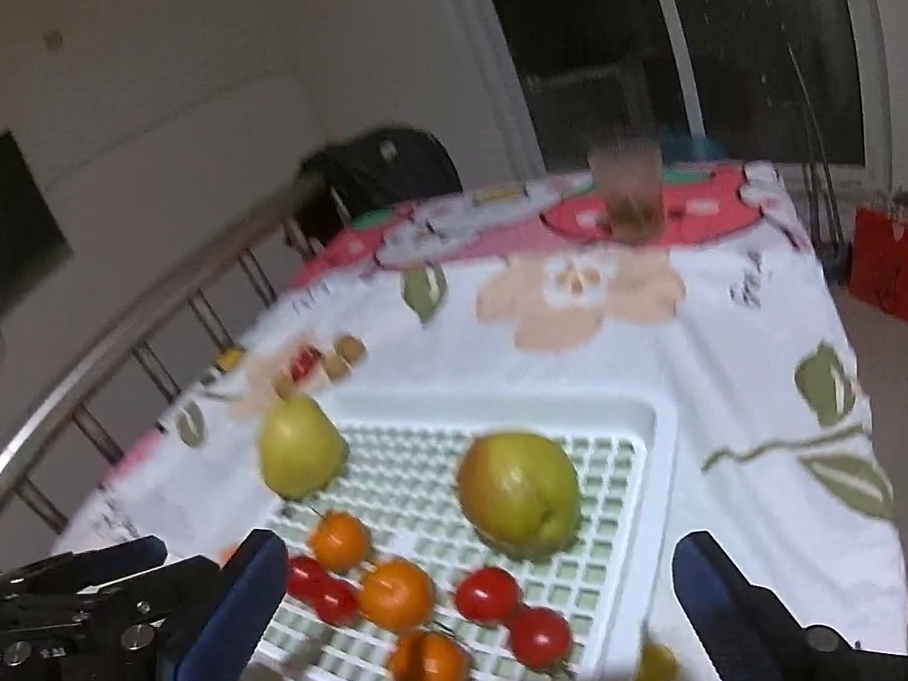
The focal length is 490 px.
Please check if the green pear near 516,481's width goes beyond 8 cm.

Nope

